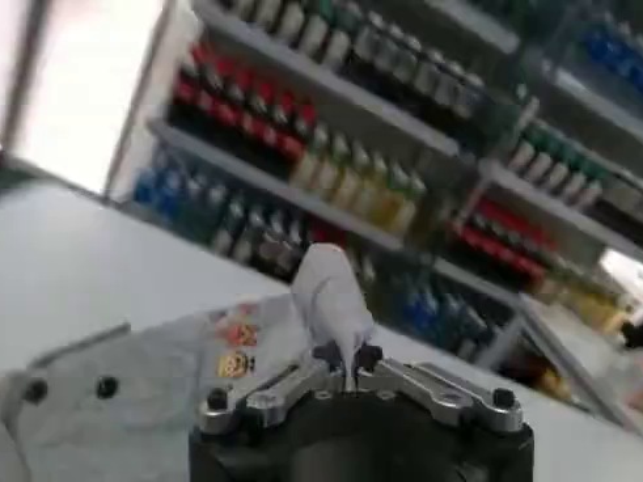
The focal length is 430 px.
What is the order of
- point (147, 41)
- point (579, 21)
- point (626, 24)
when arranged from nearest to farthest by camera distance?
1. point (579, 21)
2. point (626, 24)
3. point (147, 41)

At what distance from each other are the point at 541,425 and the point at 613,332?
116.7 centimetres

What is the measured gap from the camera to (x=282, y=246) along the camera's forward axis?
1.412 m

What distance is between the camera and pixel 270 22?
48.01 inches

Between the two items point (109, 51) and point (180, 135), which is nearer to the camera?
point (180, 135)

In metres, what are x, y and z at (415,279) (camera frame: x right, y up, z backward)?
(0.303, -0.125, -1.391)

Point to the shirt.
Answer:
(164, 392)

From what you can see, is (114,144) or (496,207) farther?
(114,144)

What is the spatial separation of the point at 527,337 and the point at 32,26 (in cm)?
223.5

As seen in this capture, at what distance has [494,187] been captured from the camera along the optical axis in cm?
168.0

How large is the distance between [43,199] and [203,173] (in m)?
0.933

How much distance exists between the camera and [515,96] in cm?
120.9

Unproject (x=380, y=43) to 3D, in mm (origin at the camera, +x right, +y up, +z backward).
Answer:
(171, 573, -1260)

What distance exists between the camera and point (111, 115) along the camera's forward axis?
182.1 cm

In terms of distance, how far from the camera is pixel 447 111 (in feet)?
4.481

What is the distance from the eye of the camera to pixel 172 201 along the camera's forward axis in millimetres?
1338

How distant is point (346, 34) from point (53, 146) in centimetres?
139.1

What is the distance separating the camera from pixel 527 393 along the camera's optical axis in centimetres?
75.3
